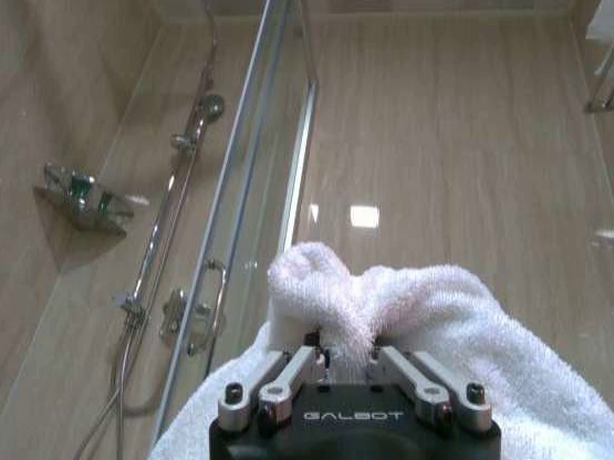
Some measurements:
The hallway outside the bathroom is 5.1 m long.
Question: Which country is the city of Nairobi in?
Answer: Kenya

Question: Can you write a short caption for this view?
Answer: A robot gripper holds a fluffy white cloth in front of a shower in a bathroom.

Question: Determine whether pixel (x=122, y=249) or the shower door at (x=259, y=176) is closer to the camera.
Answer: The shower door at (x=259, y=176)

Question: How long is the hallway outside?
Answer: 5.1 m

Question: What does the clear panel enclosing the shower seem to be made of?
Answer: It seems to be made of glass, with metal edging.

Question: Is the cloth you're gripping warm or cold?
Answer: I can't tell its temperature from a photo.

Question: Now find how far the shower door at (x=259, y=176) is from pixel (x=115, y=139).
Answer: 0.89 m

